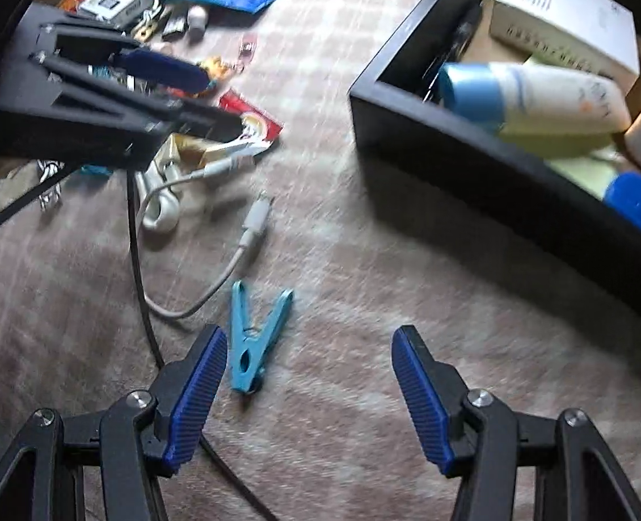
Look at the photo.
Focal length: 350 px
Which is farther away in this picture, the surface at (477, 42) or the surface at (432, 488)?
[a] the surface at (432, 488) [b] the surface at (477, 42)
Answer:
[b]
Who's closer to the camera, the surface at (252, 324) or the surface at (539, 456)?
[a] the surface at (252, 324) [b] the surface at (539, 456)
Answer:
[b]
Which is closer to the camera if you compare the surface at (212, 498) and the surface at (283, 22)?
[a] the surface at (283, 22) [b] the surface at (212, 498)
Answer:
[b]
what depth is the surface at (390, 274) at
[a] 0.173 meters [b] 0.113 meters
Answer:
[a]
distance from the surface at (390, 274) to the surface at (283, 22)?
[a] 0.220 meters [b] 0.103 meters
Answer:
[a]
